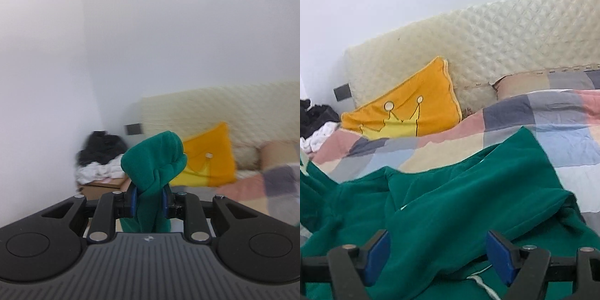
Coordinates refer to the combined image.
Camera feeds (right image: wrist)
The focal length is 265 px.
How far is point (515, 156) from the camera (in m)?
0.444
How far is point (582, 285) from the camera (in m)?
0.064
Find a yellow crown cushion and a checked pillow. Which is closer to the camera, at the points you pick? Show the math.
Yellow crown cushion: pixel (412, 105), depth ≈ 111.5 cm
Checked pillow: pixel (575, 77), depth ≈ 88.9 cm
Compare the depths: 88.9 < 111.5
Answer: checked pillow
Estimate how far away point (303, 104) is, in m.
1.472
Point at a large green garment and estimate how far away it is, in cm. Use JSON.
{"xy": [451, 208], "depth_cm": 35.5}
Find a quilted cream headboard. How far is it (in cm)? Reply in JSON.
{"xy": [521, 34], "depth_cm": 98.6}
